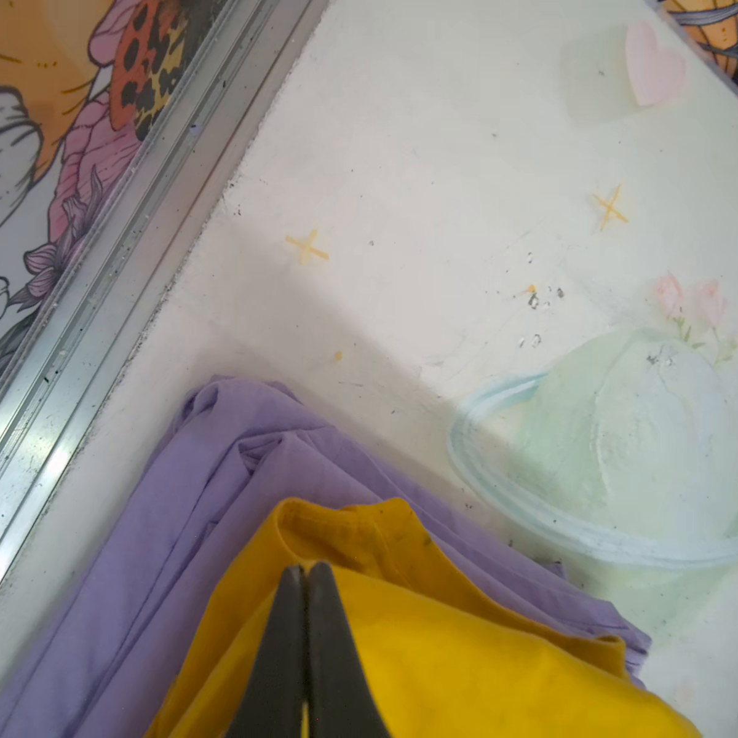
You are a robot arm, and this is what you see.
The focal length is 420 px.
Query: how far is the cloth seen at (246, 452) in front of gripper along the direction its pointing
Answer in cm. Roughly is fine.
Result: ~7 cm.
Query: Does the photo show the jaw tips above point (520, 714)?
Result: Yes.
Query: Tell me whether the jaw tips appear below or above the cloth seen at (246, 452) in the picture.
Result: Below.
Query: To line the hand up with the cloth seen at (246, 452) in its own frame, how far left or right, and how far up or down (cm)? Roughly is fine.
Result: 2 cm to the left; 2 cm down.
